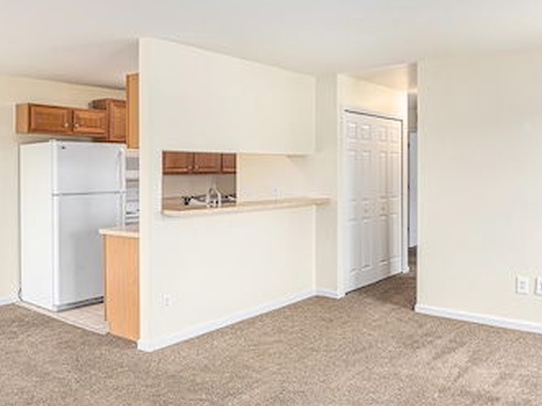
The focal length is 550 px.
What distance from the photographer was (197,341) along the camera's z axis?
4.49 meters

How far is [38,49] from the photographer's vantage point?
176 inches

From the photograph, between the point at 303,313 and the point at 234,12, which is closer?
the point at 234,12

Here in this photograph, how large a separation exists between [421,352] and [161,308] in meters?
2.00

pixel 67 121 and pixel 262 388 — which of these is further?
pixel 67 121

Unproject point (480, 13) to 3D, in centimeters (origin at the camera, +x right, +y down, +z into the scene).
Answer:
(136, -122, 338)

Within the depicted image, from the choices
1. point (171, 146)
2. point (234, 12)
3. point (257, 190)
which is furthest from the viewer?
point (257, 190)

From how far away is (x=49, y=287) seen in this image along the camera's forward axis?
5.58m

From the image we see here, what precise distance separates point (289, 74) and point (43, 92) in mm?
2701

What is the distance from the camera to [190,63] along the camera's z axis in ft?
14.6

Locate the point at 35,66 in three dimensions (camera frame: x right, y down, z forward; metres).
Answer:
(-2.22, -1.30, 5.17)

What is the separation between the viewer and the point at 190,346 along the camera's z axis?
14.3 ft

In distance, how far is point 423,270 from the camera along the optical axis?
5064 millimetres

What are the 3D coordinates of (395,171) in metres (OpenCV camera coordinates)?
(1.58, -0.41, 6.83)

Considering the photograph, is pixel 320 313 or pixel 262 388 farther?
pixel 320 313

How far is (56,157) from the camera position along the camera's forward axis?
5.46m

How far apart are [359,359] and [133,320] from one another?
1811mm

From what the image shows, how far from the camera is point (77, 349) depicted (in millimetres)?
4355

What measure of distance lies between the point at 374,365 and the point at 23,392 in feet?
7.39

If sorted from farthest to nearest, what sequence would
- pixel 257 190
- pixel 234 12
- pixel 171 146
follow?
pixel 257 190, pixel 171 146, pixel 234 12

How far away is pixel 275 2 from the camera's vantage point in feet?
10.4

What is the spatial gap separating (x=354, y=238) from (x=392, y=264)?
1.03m

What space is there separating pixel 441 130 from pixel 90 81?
12.4 ft
